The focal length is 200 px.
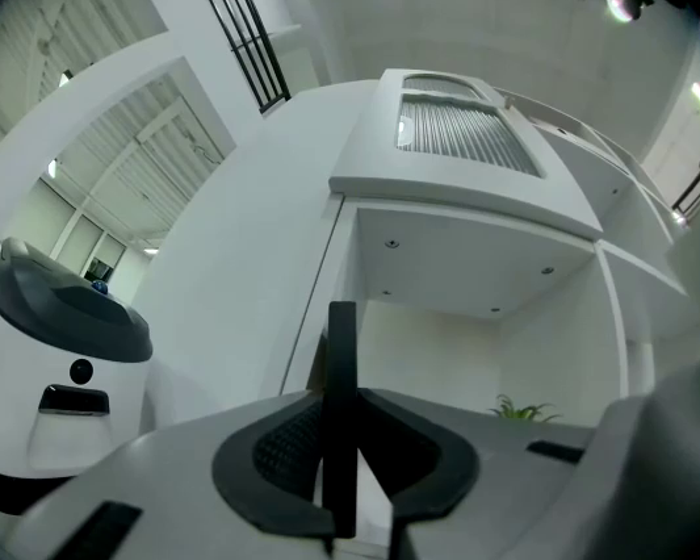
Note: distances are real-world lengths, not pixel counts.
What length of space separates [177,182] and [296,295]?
10.076 ft

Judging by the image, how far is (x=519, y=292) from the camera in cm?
22.4

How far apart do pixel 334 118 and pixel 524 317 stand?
1.531 meters

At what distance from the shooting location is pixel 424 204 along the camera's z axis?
170 mm

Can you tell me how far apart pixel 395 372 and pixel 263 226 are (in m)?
0.674

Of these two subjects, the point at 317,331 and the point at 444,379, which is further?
the point at 444,379

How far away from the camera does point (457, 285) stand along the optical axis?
25.3 cm

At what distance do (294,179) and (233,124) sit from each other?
1042 mm

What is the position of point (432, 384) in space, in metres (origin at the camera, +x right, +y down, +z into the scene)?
(0.158, 0.195, 0.332)

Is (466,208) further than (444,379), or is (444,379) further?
(444,379)

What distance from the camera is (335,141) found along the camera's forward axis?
965 mm

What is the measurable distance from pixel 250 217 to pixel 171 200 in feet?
9.061

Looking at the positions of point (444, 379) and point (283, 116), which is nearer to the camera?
point (444, 379)

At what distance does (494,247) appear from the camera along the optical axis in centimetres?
17.6

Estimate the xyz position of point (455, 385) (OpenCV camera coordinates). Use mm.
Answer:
(199, 196, 320)

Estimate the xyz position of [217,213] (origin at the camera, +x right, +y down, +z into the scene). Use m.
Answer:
(-0.649, -0.336, 0.847)

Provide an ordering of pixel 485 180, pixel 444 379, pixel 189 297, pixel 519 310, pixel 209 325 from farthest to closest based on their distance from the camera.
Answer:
pixel 189 297, pixel 209 325, pixel 444 379, pixel 519 310, pixel 485 180

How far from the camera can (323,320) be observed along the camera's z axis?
13.3 cm

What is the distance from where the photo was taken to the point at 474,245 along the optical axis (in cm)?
18.2

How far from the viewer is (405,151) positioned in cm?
19.0

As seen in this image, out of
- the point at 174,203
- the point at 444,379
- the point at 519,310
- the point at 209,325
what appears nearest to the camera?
the point at 519,310

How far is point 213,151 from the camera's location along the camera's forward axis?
1.414 metres

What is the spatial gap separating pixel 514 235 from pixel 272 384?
23.6cm
